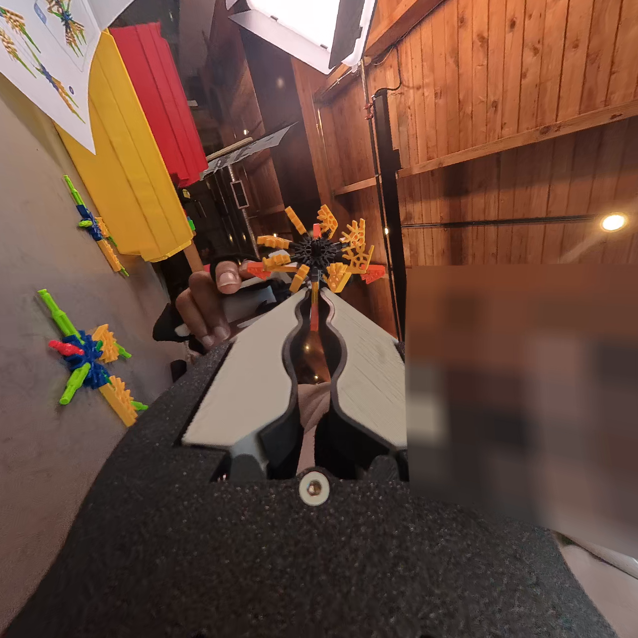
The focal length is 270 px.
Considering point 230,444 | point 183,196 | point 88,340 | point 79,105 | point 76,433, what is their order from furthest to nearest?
point 183,196, point 79,105, point 88,340, point 76,433, point 230,444

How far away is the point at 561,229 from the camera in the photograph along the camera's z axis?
217.9cm

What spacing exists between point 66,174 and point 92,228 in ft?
0.249

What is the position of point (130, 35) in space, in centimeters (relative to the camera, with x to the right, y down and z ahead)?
(-39.2, -58.9, 55.5)

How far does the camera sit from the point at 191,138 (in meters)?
0.647

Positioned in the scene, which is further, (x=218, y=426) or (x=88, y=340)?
(x=88, y=340)

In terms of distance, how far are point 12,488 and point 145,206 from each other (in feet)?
1.284

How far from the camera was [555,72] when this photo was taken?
6.118 feet

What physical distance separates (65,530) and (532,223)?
3112 mm

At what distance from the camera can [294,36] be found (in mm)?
521

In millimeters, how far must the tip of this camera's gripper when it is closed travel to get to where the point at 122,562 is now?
126

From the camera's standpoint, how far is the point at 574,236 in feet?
6.973

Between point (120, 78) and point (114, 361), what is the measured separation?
0.370 metres

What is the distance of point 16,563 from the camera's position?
0.275ft

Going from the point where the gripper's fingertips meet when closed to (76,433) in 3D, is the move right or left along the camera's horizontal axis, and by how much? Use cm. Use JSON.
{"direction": "left", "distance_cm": 12.3}

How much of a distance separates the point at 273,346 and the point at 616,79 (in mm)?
2839

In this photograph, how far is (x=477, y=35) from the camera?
216.0 centimetres

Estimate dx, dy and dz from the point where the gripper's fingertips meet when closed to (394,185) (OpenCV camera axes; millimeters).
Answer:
(853, -1485, 2856)

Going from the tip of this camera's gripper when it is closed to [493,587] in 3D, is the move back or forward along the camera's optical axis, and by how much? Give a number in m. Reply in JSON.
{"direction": "back", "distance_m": 0.112}

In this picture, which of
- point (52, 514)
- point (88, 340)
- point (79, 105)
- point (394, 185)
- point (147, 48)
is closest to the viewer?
point (52, 514)

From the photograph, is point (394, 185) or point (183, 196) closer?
point (183, 196)

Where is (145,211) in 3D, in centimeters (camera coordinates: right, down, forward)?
(-24.9, -15.4, 38.4)

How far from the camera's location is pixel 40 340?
13.9 centimetres

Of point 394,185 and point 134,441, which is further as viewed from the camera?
point 394,185

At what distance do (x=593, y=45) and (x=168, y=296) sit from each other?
9.352 ft

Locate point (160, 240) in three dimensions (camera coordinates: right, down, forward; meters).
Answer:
(-0.234, -0.116, 0.396)

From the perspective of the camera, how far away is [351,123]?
12.082ft
